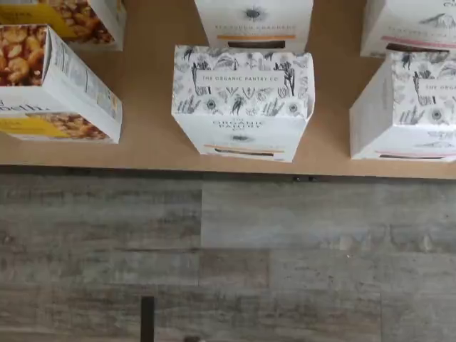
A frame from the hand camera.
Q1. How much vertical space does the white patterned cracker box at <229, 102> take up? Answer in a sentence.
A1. It's 194 mm tall.

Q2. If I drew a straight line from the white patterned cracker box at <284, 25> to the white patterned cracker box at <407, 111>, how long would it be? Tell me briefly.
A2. Somewhere around 183 mm.

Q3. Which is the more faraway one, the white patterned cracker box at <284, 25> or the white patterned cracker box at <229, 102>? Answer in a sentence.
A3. The white patterned cracker box at <284, 25> sits farther back.

